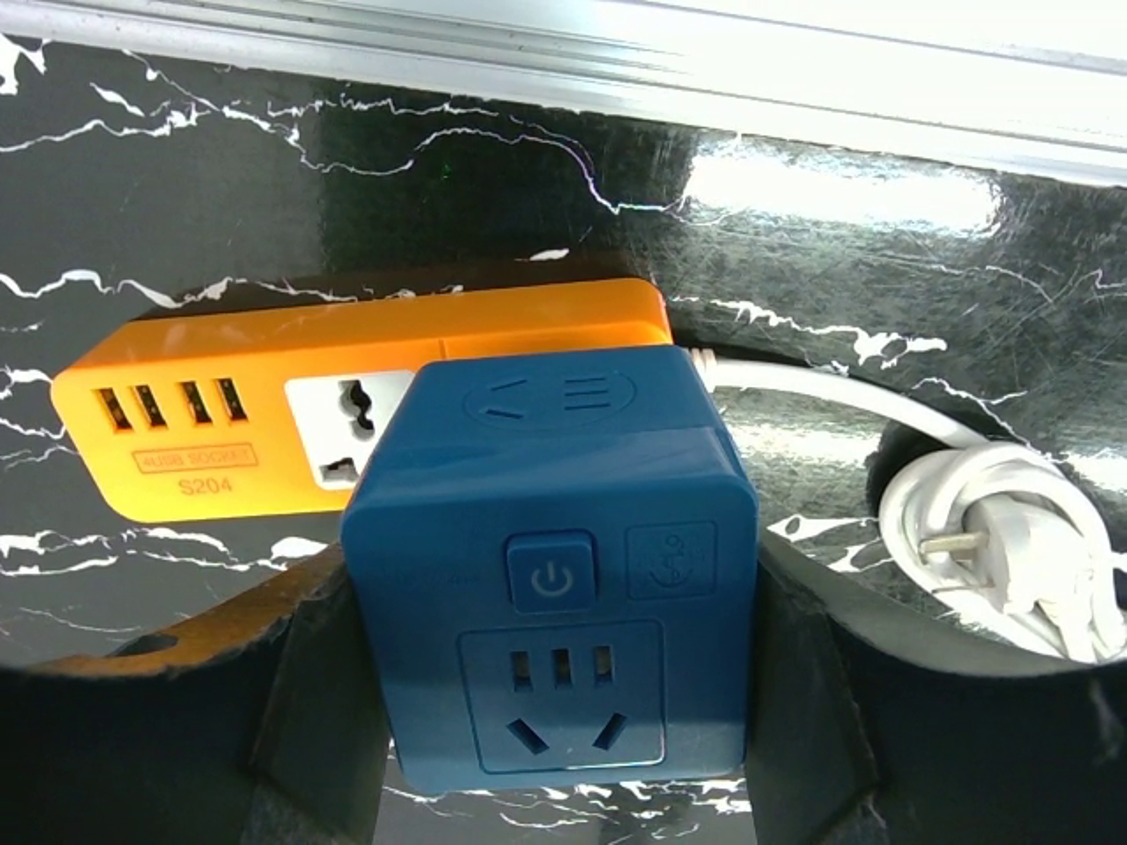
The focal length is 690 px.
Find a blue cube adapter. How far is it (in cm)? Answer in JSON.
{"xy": [555, 458], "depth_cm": 10.2}
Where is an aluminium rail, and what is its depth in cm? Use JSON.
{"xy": [564, 44], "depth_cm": 16.1}
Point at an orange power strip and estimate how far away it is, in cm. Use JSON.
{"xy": [229, 396], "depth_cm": 17.4}
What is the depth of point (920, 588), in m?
0.24
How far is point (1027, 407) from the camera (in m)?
0.21
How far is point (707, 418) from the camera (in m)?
0.11
